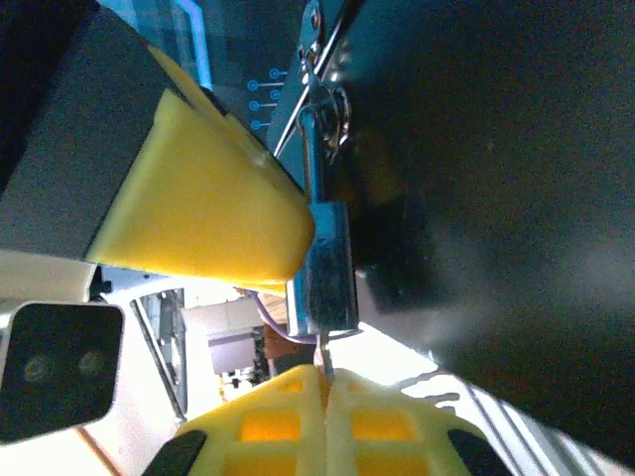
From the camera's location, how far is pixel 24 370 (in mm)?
119

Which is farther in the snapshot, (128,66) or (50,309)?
(50,309)

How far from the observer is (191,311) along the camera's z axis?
514.9cm

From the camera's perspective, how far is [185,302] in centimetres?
515.6

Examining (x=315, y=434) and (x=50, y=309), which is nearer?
(x=315, y=434)

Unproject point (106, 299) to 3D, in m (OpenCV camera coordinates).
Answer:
(-0.223, 0.061, 0.405)

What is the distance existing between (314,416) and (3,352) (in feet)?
0.342

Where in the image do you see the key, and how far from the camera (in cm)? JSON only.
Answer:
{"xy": [322, 355], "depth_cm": 8.6}

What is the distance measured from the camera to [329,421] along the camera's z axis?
0.066 m

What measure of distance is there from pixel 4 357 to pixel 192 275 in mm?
85

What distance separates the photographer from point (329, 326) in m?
0.083

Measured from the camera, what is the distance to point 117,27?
0.254 feet

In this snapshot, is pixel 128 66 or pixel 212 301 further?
pixel 212 301

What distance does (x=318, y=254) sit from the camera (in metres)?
0.084

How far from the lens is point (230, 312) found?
517.4cm

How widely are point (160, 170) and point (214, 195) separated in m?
0.010

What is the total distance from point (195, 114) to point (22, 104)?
0.051m

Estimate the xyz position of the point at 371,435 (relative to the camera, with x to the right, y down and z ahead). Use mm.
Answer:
(10, 36, 71)
